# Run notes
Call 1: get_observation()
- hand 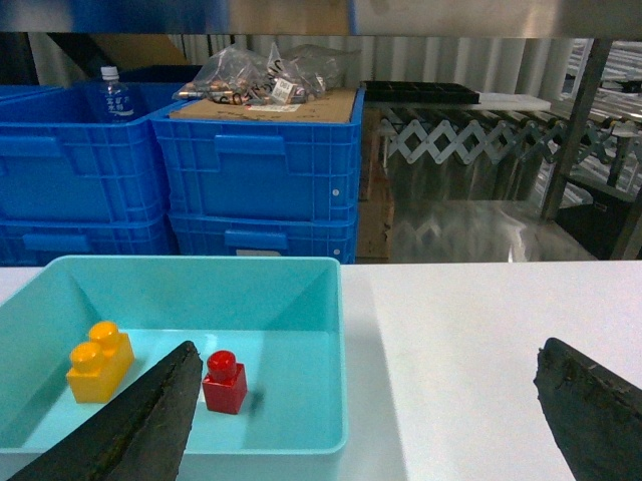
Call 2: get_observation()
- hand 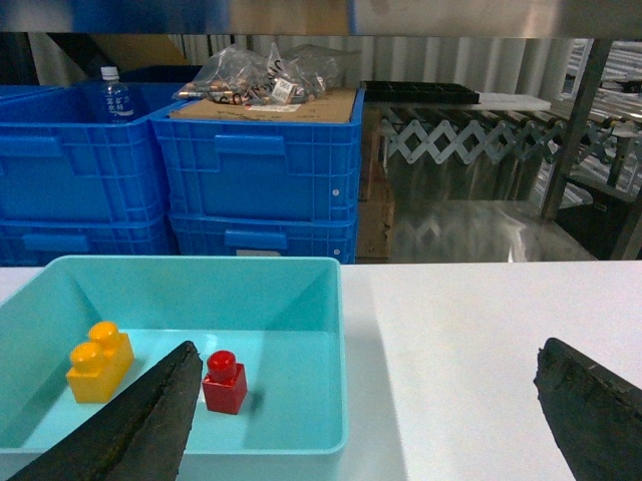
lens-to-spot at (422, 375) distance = 43.2 cm
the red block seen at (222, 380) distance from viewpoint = 36.6 cm
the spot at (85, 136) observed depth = 57.6 cm
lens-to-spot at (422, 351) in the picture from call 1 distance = 46.6 cm
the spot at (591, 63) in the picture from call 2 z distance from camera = 116.4 cm
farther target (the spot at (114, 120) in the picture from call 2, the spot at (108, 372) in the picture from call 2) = the spot at (114, 120) in the picture from call 2
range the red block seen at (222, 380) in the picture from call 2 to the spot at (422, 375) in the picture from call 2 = 20.9 cm
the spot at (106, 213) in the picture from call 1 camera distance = 64.0 cm
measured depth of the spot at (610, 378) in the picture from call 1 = 8.2 cm
